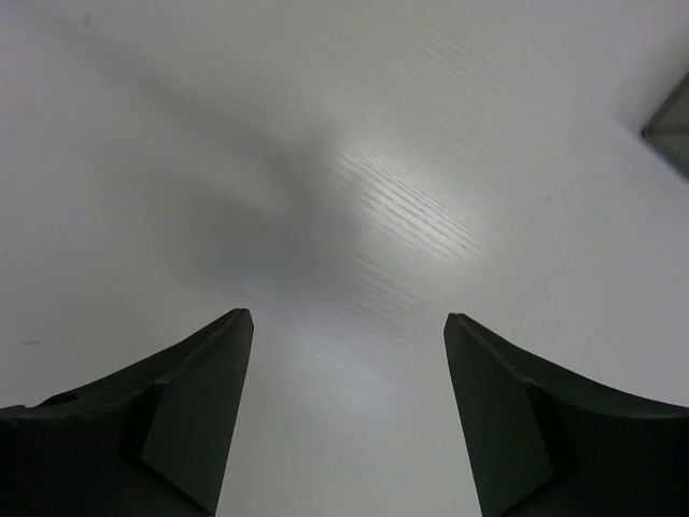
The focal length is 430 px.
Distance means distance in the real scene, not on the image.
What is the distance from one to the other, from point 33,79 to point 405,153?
214 mm

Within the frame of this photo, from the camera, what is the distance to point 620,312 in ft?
0.990

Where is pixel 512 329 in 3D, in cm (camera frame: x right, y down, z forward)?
(11.3, 4.6, 29.6)

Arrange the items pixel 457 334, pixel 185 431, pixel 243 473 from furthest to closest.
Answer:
pixel 243 473, pixel 457 334, pixel 185 431

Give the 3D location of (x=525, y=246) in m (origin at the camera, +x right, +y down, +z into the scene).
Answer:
(0.116, -0.012, 0.283)

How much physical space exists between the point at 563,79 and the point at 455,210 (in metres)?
0.103

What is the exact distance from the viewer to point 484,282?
0.286 metres

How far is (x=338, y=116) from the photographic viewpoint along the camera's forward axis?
9.92 inches

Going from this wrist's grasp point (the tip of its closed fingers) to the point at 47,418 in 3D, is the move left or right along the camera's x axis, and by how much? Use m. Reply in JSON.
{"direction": "left", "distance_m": 0.037}

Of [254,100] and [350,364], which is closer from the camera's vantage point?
[254,100]

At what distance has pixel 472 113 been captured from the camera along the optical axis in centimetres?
25.9

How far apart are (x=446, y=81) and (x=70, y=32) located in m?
0.212

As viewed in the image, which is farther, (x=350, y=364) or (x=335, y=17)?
(x=350, y=364)

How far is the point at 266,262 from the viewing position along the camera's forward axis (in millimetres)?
268

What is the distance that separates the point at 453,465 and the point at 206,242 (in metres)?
0.243

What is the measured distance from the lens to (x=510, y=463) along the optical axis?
0.089 metres

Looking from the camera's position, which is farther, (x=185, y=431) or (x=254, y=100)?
(x=254, y=100)

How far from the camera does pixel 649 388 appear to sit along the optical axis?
1.048ft

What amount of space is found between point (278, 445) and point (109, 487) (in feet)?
0.833

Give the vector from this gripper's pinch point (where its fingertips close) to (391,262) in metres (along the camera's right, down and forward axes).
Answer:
(0.028, -0.022, 0.127)

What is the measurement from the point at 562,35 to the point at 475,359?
234 mm

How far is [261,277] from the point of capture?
27.0 cm

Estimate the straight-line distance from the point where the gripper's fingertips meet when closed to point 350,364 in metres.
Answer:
0.150

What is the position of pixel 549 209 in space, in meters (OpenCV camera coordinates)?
(0.130, -0.036, 0.278)

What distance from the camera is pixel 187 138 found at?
0.809ft

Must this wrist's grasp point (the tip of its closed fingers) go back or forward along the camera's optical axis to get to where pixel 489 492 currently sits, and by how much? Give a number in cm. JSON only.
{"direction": "back", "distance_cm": 4.5}

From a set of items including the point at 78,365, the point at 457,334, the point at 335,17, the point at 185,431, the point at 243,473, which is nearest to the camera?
the point at 185,431
